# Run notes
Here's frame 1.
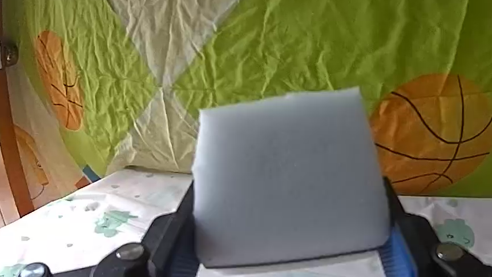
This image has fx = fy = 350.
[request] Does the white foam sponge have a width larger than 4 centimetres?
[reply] Yes
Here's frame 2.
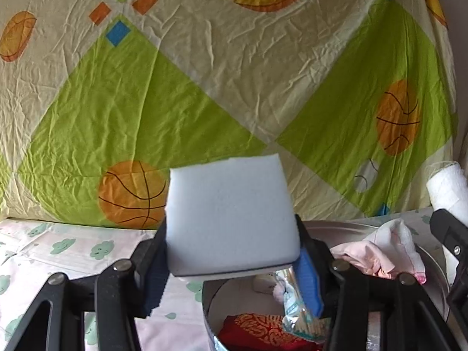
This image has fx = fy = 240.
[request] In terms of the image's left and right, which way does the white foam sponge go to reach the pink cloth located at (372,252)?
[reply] right
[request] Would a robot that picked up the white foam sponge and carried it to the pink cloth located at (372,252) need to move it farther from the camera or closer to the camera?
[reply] farther
